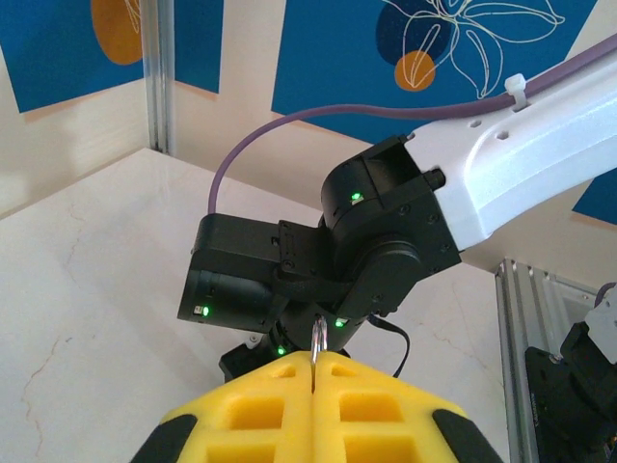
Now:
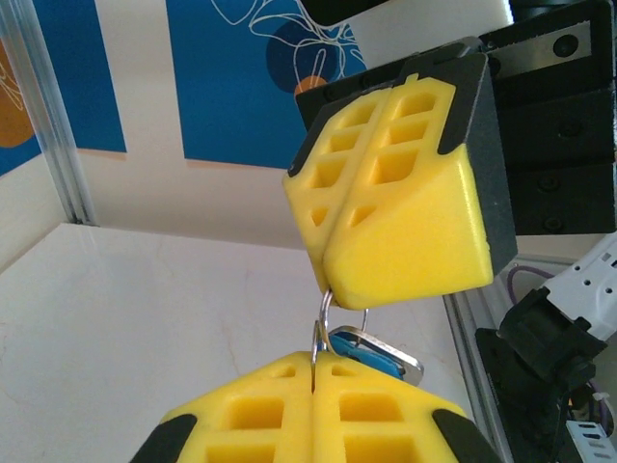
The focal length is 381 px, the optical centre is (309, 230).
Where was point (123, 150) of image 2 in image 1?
[216, 91]
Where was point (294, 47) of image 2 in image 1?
[408, 17]
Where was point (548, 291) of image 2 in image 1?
moved
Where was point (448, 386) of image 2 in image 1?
[486, 393]
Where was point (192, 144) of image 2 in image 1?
[281, 97]
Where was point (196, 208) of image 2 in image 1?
[269, 163]
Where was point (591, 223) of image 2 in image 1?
moved
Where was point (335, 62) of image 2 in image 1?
[447, 40]
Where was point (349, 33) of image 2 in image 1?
[470, 12]
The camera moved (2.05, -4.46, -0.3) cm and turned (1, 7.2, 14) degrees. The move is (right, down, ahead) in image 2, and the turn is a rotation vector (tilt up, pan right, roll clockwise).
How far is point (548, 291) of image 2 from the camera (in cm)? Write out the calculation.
In image 1: it moved, so can't triangulate
Depth ≈ 39.6 cm
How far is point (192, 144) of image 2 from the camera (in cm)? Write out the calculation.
In image 1: (281, 97)
Lens distortion: small
Corrected for the turn = (281, 97) rotated by (-1, -7.2, -14) degrees = (202, 118)
Disparity in y = 118 − 144 = -26 px
Pixels from centre = 118 − 230 = -112 px
Depth = (focal length × move down − pixels from centre × move ahead) ÷ disparity = (381 × (-4.46) − (-112) × (-0.3)) ÷ (-26) = (-1699.26 − 33.6) ÷ (-26) = -1732.86 ÷ (-26) = 66.6 cm
